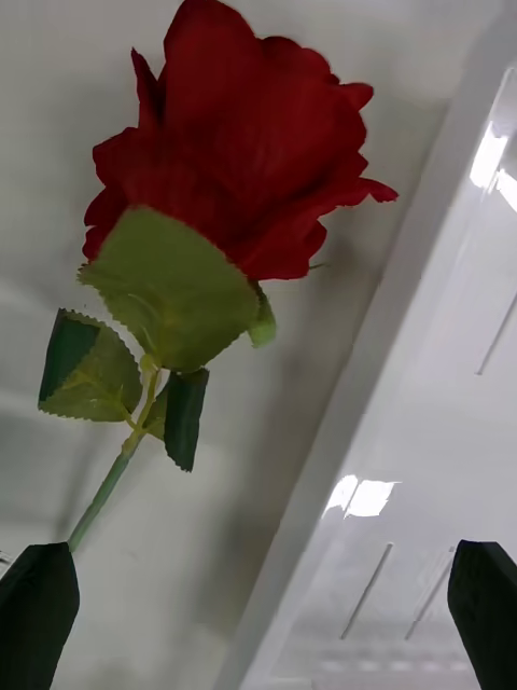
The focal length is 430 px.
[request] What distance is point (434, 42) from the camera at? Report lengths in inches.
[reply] Roughly 6 inches.
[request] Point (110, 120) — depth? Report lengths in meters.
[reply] It's 0.14 meters away.
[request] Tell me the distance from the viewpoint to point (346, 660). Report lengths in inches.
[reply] 10 inches from the camera.
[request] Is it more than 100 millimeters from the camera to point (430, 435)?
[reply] yes
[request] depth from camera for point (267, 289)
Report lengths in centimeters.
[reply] 17 centimeters.
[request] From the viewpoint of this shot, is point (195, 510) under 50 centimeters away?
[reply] yes
